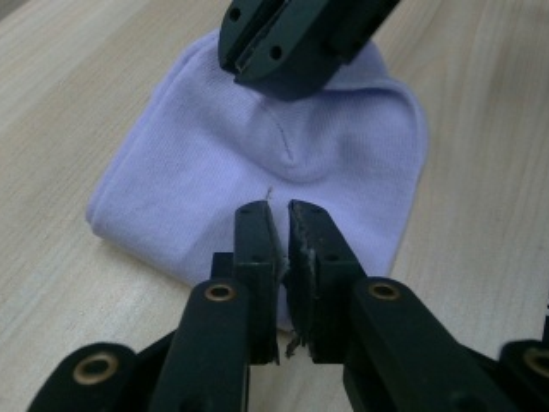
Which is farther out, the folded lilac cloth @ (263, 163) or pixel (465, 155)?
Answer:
pixel (465, 155)
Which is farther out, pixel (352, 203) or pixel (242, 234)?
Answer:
pixel (352, 203)
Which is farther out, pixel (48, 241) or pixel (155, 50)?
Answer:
pixel (155, 50)
